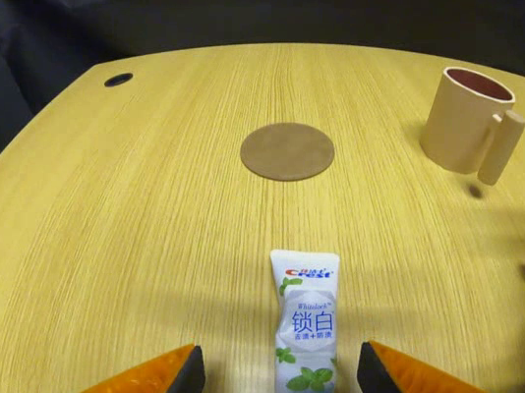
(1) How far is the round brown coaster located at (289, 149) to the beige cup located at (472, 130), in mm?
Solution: 153 millimeters
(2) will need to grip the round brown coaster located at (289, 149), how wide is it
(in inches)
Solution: 3.1 inches
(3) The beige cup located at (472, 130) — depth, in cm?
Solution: 20.3 centimeters
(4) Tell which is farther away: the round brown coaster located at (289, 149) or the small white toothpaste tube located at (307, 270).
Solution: the round brown coaster
